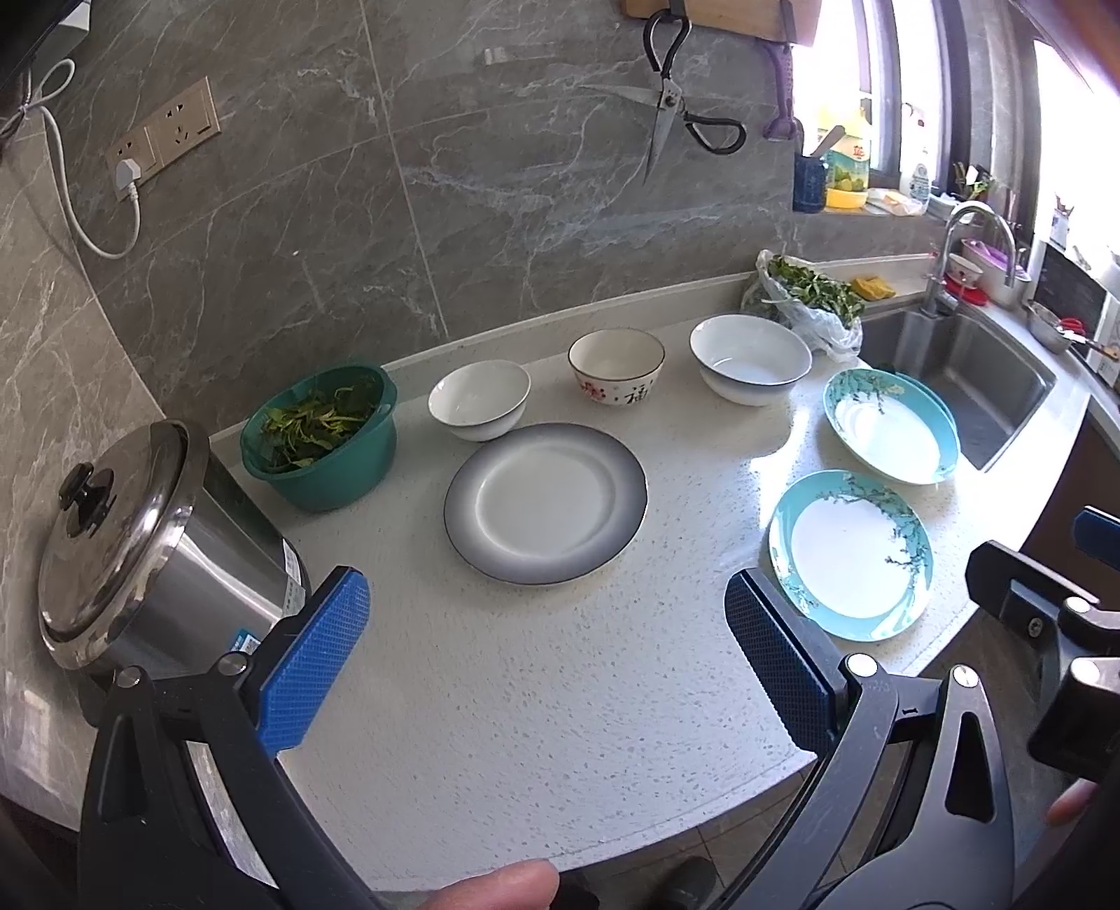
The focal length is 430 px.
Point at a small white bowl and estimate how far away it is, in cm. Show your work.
Position in the image: (480, 401)
Endpoints: (444, 425), (525, 371)
Apparent size = sqrt((525 - 444)^2 + (425 - 371)^2) = 97 px
Physical size: about 11.2 cm
Depth = focal length * physical size / apparent size = 430 * 11.2 / 97 = 49.6 cm
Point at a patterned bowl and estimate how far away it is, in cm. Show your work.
Position in the image: (617, 366)
Endpoints: (570, 367), (661, 367)
Apparent size = 661 - 570 = 91 px
Physical size: about 11.2 cm
Depth = focal length * physical size / apparent size = 430 * 11.2 / 91 = 52.9 cm
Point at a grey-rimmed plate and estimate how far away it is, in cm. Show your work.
Position in the image: (547, 502)
Endpoints: (455, 549), (636, 459)
Apparent size = sqrt((636 - 455)^2 + (549 - 459)^2) = 202 px
Physical size: about 19.6 cm
Depth = focal length * physical size / apparent size = 430 * 19.6 / 202 = 41.7 cm
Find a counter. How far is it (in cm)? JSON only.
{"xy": [491, 673], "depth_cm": 30.3}
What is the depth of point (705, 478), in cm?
40.6
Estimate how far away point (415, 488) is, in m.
0.446
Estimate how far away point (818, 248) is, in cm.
61.7
